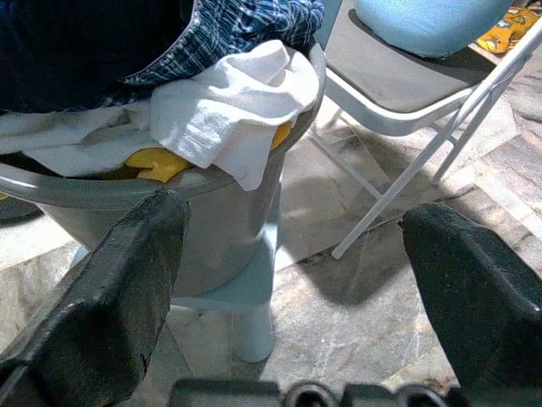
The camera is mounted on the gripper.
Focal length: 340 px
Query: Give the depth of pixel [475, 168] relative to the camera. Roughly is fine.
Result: 1.06 m
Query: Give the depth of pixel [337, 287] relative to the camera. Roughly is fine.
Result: 0.81 m
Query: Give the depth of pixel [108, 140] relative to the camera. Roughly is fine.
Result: 0.21 m
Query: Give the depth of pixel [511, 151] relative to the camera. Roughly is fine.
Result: 1.12 m
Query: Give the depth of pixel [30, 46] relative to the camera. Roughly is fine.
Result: 0.16 m
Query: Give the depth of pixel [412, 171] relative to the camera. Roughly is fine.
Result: 0.70 m
